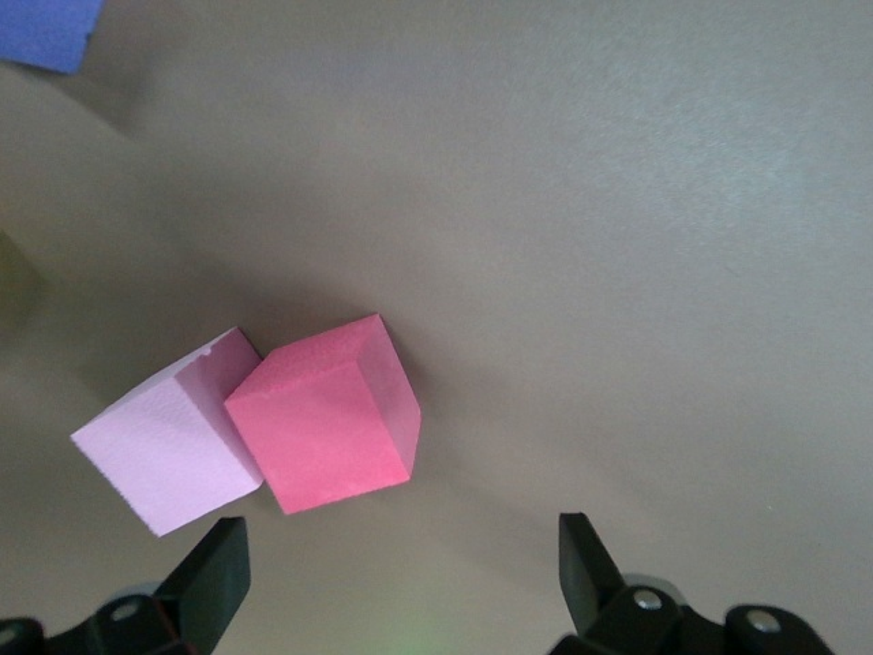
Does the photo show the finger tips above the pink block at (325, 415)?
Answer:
no
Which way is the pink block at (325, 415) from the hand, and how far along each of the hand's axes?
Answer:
left: 3.5 cm, up: 1.9 cm, forward: 5.5 cm
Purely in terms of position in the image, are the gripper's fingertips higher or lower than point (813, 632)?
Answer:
higher
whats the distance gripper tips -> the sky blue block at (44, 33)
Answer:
about 23.4 cm
